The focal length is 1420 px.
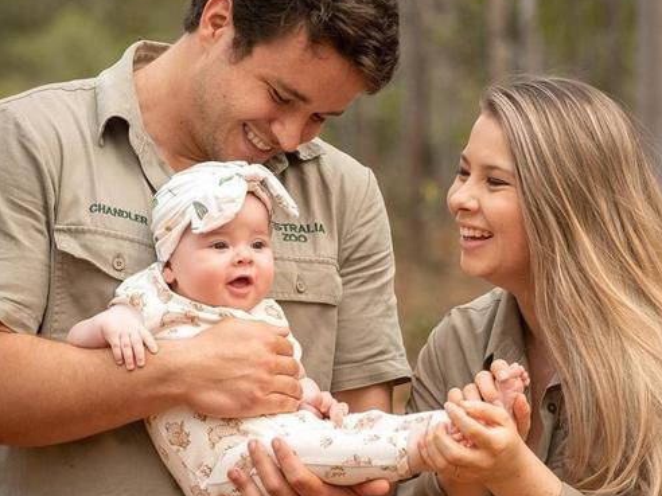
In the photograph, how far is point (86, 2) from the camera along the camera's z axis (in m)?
35.8

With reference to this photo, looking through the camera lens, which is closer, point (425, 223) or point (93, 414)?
point (93, 414)

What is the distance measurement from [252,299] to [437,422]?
0.61 metres

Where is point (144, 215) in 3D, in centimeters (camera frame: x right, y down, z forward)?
(-50, -9, 382)

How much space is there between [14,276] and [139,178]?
51 cm

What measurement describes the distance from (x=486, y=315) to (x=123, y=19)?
83.9 ft

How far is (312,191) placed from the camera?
161 inches

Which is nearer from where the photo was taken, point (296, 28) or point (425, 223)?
point (296, 28)

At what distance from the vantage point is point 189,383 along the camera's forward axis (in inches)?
139

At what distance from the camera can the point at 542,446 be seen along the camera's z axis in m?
3.98

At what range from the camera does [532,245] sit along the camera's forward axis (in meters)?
3.92

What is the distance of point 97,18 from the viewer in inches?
1373

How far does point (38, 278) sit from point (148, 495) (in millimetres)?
632

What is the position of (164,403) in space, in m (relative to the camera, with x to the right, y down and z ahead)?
(-0.41, 0.39, 3.53)

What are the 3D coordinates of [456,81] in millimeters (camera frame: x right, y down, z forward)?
(2436, -3229, 27472)

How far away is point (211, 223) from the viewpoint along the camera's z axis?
361 centimetres

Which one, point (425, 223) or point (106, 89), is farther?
point (425, 223)

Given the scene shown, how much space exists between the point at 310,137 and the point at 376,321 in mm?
589

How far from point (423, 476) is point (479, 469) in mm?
505

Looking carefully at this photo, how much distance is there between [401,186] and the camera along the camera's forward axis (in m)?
22.7

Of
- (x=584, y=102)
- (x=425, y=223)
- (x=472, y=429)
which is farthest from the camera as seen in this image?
(x=425, y=223)

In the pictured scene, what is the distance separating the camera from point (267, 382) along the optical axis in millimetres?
3572

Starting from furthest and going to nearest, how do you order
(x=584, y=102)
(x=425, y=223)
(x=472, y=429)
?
(x=425, y=223)
(x=584, y=102)
(x=472, y=429)
